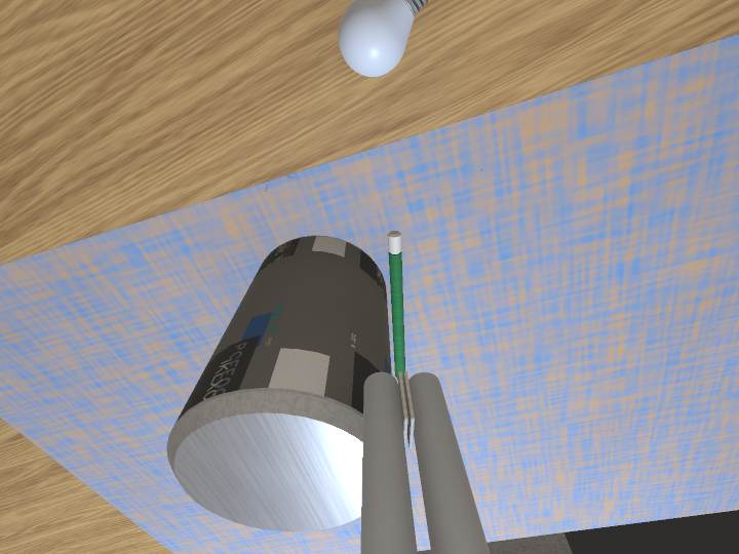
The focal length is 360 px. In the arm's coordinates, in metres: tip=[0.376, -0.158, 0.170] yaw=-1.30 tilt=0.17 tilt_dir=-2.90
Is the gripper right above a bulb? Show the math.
Bulb: at (376, 34)
Spot straight below the gripper: (389, 243)
Error right in the image ≈ -0.008 m
Error up in the image ≈ 0.089 m
Image right, in the arm's axes = (cos(yaw), sin(yaw)) = (cos(-1.30), sin(-1.30)) = (0.267, -0.964)
Image up, in the arm's axes = (-sin(yaw), cos(yaw)) = (0.964, 0.267)
Move = error right · image right + error up · image up = -0.008 · (0.267, -0.964) + 0.089 · (0.964, 0.267) = (0.084, 0.031) m
New position = tip + move = (0.376, -0.158) + (0.084, 0.031) = (0.460, -0.127) m
Length of the move = √(0.084² + 0.031²) = 0.090 m
Lined up (within 0.02 m)? 0.090 ≥ 0.02, so no
